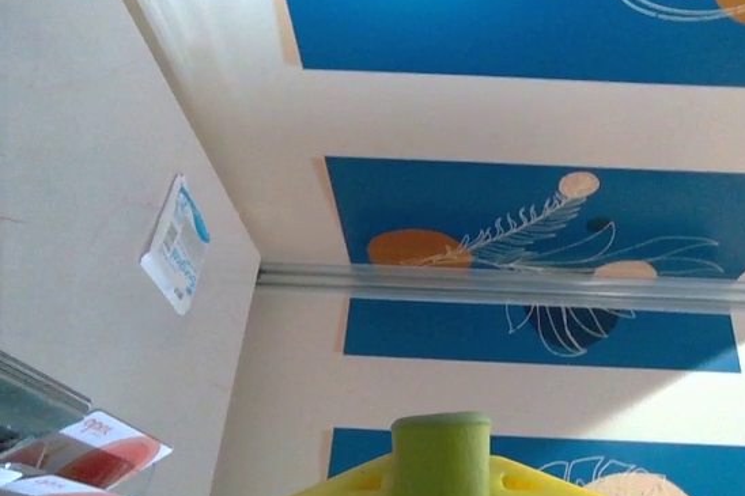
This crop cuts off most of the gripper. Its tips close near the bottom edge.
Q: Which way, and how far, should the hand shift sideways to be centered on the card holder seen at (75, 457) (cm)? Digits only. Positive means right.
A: -18
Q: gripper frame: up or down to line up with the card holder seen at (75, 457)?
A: down
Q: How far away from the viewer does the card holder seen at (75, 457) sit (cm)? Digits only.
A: 26
